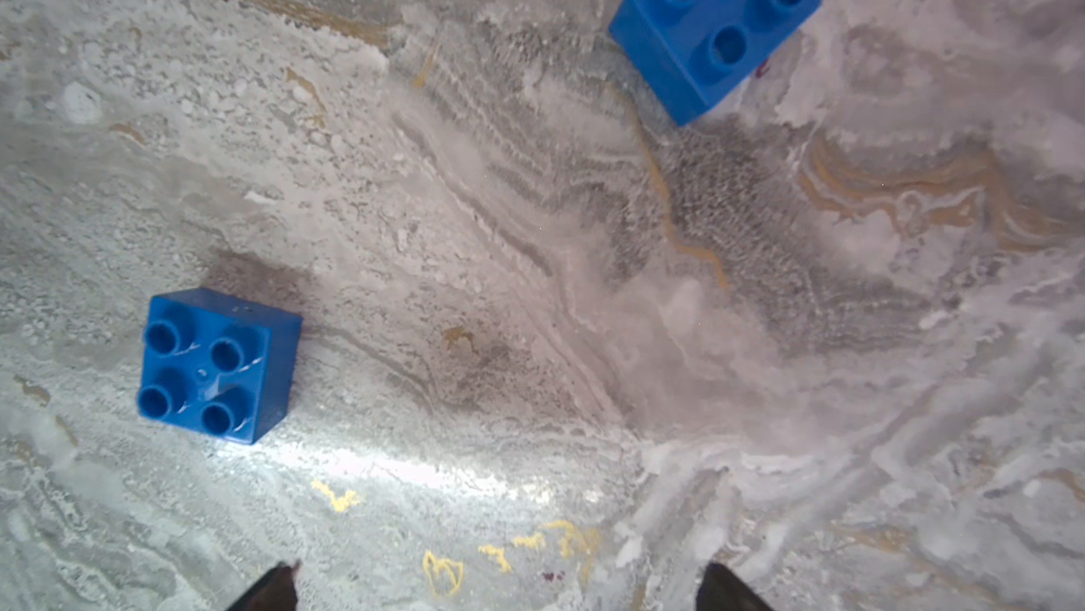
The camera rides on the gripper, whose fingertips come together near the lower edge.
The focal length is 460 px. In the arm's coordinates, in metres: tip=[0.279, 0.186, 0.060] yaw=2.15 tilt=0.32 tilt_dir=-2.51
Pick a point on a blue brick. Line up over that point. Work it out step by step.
Blue brick: pixel (220, 343)
Where the gripper would land: (494, 479)
Error right in the picture: about -0.071 m
Error up in the picture: about 0.044 m
Picture right, in the arm's axes = (cos(yaw), sin(yaw)) = (cos(2.15), sin(2.15)) = (-0.547, 0.837)
Picture up, in the arm's axes = (-sin(yaw), cos(yaw)) = (-0.837, -0.547)
Move = error right * picture right + error up * picture up = -0.071 * (-0.547, 0.837) + 0.044 * (-0.837, -0.547) = (0.002, -0.083) m
New position = tip + move = (0.279, 0.186) + (0.002, -0.083) = (0.281, 0.103) m
Length of the move = sqrt(0.002^2 + (-0.083)^2) = 0.083 m
Lined up to begin with (within 0.02 m)? 0.083 >= 0.02, so no
